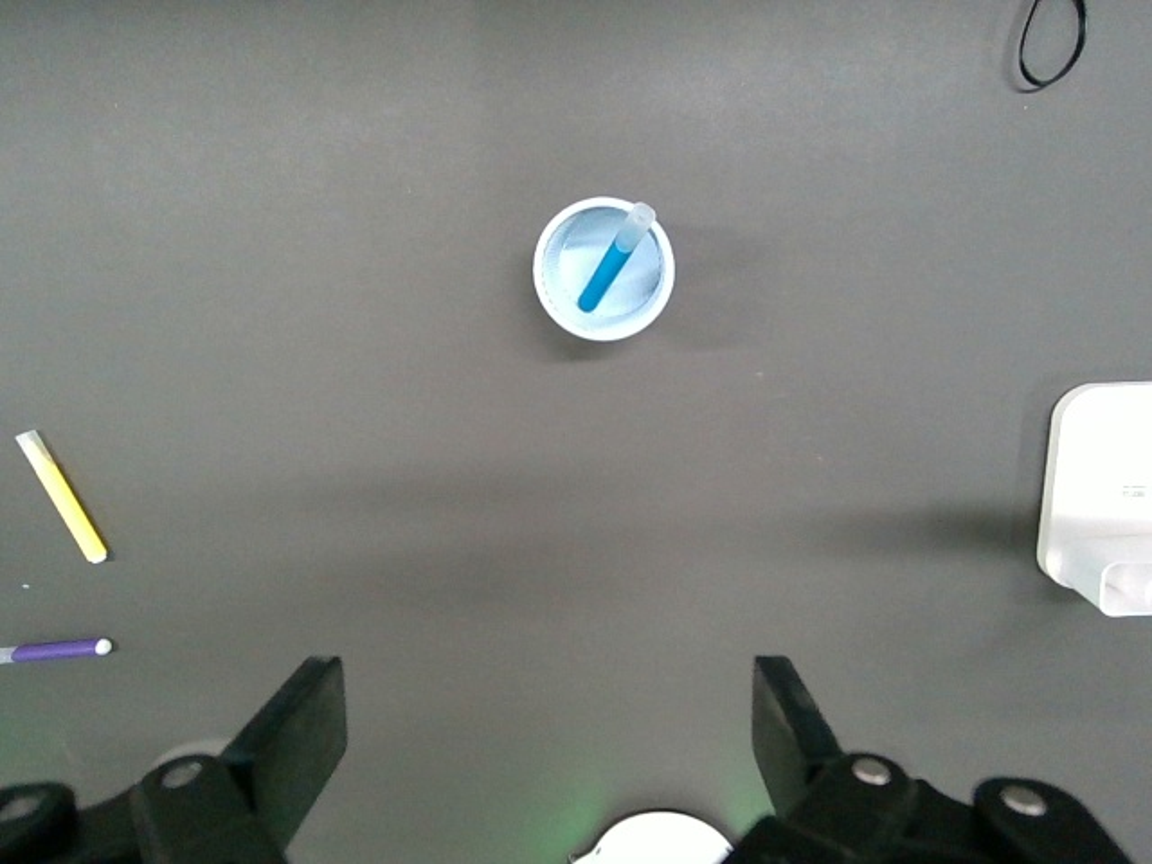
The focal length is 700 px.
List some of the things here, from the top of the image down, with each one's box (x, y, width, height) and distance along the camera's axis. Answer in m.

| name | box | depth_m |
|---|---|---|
| white round object | [533, 196, 142, 146] | 0.522 |
| blue marker | [578, 203, 77, 110] | 0.428 |
| yellow marker | [16, 430, 92, 133] | 0.618 |
| purple marker | [0, 637, 113, 27] | 0.672 |

